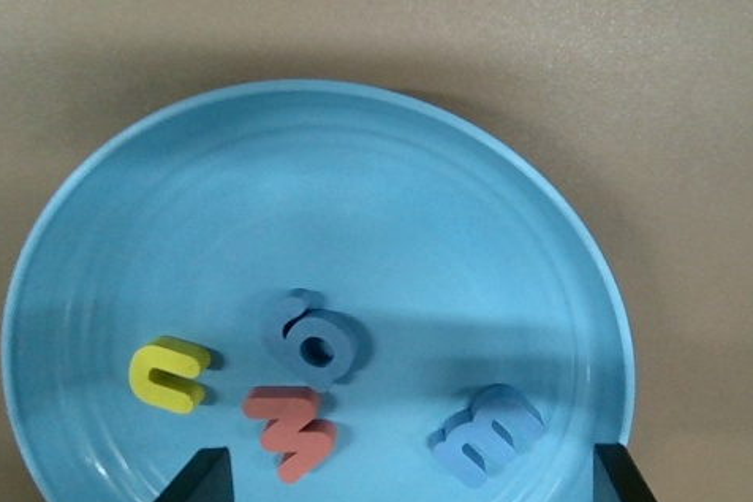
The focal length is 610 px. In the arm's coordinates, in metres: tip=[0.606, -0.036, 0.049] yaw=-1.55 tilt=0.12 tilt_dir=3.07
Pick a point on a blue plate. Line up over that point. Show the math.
Blue plate: pixel (245, 195)
Where the gripper would land: (423, 368)
Gap right in the image: about -0.055 m
Gap up in the image: about 0.062 m
Image right, in the arm's axes = (cos(yaw), sin(yaw)) = (cos(-1.55), sin(-1.55)) = (0.021, -1.000)
Image up, in the arm's axes = (-sin(yaw), cos(yaw)) = (1.000, 0.021)
Move = gap right * image right + gap up * image up = -0.055 * (0.021, -1.000) + 0.062 * (1.000, 0.021) = (0.061, 0.056) m
New position = tip + move = (0.606, -0.036) + (0.061, 0.056) = (0.667, 0.020) m
Distance to move = sqrt(0.061^2 + 0.056^2) = 0.083 m
Already lined up (within 0.02 m)? 0.083 >= 0.02, so no
